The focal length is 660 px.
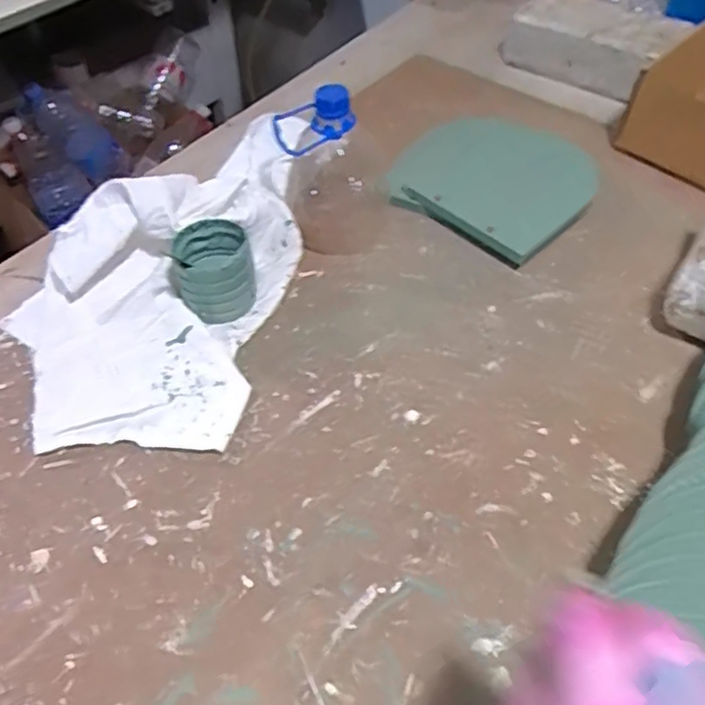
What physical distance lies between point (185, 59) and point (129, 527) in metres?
1.486

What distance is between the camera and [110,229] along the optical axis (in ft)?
1.861

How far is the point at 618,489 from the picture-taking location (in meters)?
0.475

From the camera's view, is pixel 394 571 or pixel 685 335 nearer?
pixel 394 571

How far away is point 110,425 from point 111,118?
127.1cm

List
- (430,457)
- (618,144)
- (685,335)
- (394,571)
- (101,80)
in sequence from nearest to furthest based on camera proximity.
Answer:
(394,571), (430,457), (685,335), (618,144), (101,80)

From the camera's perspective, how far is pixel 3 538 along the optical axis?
1.495 feet

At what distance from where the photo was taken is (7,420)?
519 millimetres

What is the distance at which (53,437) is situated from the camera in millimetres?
498

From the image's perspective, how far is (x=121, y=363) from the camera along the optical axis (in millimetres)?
544

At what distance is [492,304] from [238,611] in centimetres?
33.1

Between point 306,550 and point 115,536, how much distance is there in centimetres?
13.2

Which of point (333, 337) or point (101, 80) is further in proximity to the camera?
point (101, 80)

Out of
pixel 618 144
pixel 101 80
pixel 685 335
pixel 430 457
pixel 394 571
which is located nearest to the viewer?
pixel 394 571

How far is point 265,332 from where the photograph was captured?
569 mm

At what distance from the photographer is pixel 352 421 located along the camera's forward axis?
1.688 feet

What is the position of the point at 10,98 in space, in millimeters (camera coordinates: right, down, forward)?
(-819, -609, 1586)

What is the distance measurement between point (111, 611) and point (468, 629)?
227 mm

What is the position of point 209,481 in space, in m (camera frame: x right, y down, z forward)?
(-0.104, 0.093, 0.479)

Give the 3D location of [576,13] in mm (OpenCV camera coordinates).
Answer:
(279, -421, 821)

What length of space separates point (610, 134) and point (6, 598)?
74.3cm

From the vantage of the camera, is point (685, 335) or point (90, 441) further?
point (685, 335)

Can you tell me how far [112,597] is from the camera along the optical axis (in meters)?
0.427
